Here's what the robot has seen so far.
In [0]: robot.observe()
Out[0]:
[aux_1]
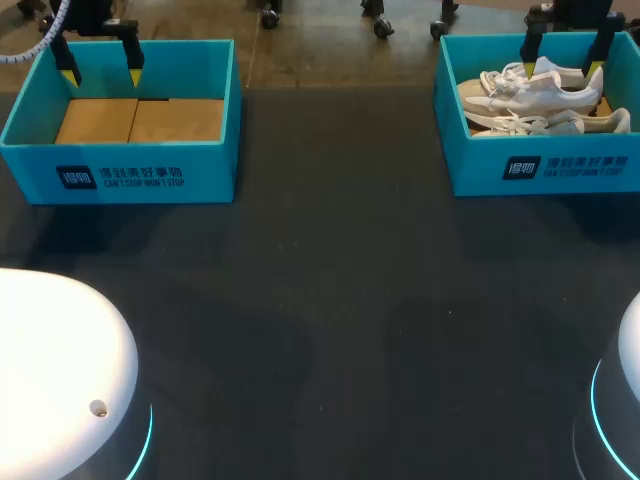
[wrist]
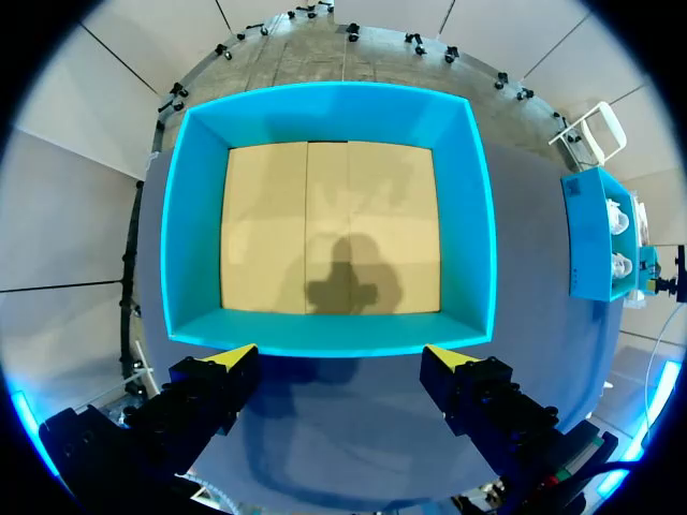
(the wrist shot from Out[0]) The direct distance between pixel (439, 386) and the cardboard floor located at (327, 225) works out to 11.3 inches.
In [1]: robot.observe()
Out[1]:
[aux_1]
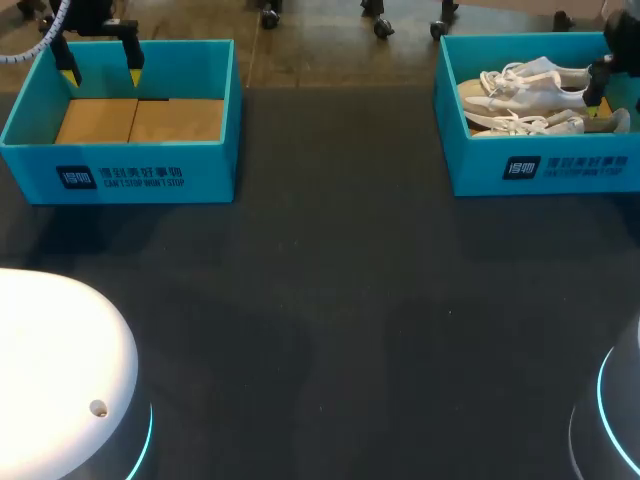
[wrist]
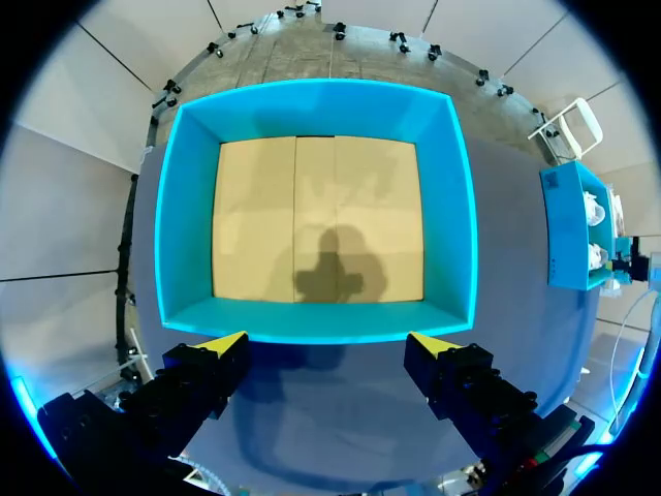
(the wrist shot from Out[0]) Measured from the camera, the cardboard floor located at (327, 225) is 13.3 inches away.
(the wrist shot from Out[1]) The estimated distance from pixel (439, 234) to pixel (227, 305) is 13.0 inches.
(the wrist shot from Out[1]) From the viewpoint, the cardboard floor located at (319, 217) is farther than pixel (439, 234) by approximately 2.1 inches.
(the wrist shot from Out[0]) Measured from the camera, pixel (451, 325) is 10.2 inches away.
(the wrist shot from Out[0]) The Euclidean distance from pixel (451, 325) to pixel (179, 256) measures 13.9 inches.
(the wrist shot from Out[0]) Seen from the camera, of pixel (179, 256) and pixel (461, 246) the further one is pixel (461, 246).
